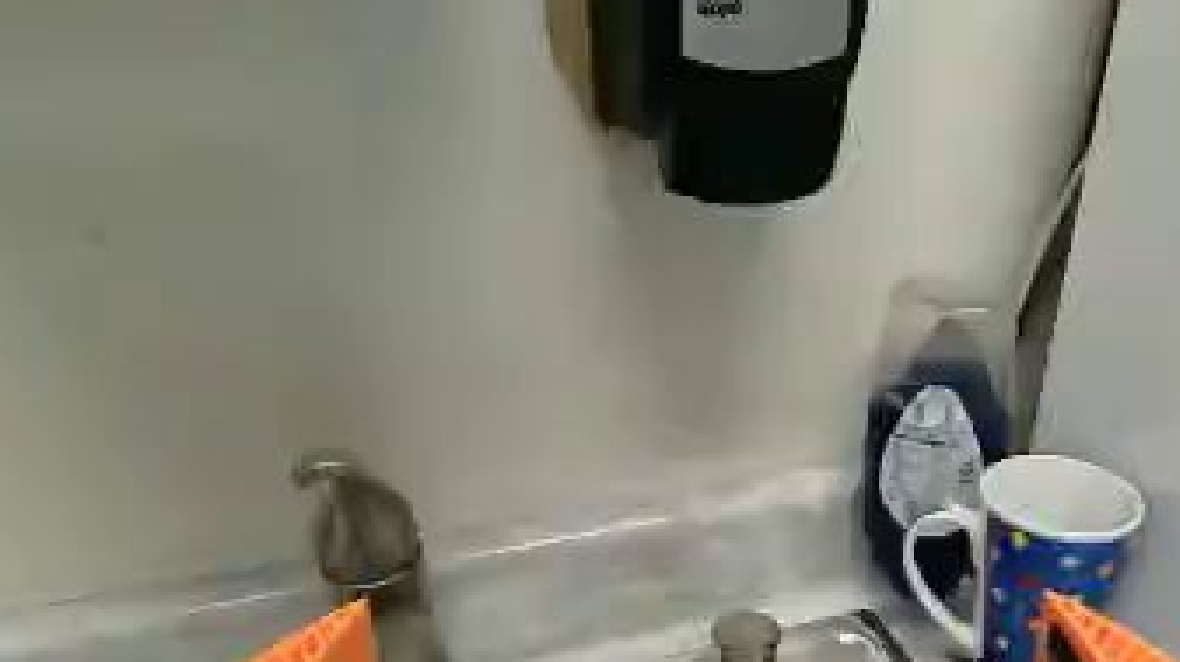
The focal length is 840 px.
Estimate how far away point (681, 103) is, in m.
0.368
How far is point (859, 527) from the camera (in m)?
0.604
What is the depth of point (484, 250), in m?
0.462
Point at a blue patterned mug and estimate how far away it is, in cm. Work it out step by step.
Pixel: (1059, 523)
Edges: (952, 638), (1086, 462)
Span in the image = sqrt((1086 - 952)^2 + (638 - 462)^2) = 221 px
Actual span: about 13.5 cm
Depth = focal length * actual span / span in the image = 840 * 13.5 / 221 = 51.3 cm
